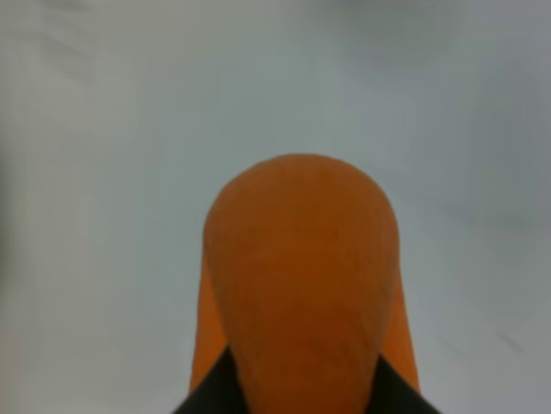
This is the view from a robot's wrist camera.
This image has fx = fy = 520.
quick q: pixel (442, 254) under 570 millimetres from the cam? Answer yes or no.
yes
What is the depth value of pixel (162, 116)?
33.5 centimetres
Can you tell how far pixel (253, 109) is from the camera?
31.8 centimetres
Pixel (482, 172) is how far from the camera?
28.5 centimetres
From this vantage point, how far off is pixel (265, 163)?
31.4 centimetres
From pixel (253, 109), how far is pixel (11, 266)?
20.8 centimetres
